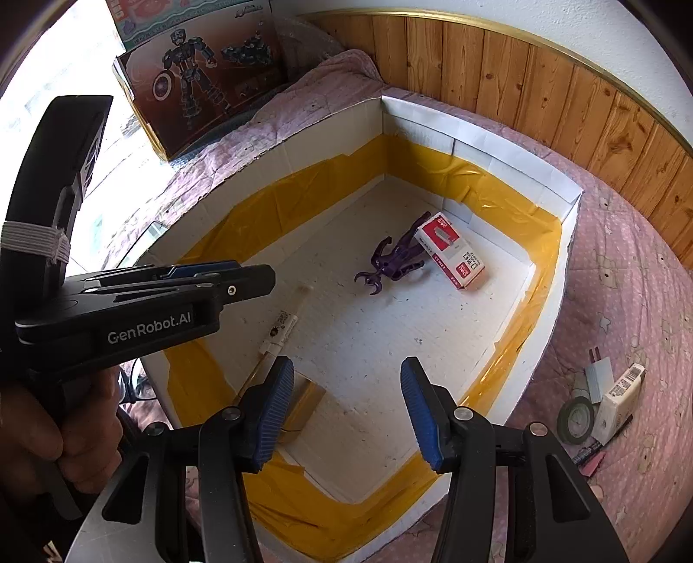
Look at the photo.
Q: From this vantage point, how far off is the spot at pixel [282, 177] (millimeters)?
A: Approx. 212 mm
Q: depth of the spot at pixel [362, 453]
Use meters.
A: Approx. 0.184 m
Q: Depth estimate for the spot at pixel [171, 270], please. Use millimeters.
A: Approx. 139 mm
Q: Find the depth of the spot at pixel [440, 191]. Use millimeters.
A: Approx. 271 mm
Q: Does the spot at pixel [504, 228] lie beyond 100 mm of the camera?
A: Yes
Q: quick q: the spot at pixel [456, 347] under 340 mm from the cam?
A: Yes
